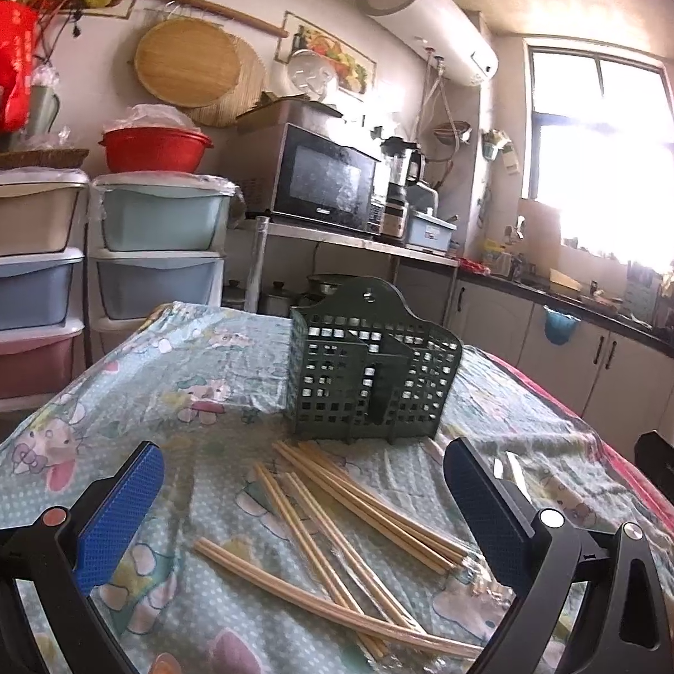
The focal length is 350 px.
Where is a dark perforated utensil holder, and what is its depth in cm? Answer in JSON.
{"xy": [371, 371], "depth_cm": 32.8}
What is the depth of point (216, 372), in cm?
45.6
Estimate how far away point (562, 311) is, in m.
1.177
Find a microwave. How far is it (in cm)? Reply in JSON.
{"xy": [291, 172], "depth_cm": 82.5}
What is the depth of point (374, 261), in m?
1.722
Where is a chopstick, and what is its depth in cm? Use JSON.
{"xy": [319, 603], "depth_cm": 16.0}
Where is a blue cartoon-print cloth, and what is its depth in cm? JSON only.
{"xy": [198, 384], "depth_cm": 41.7}
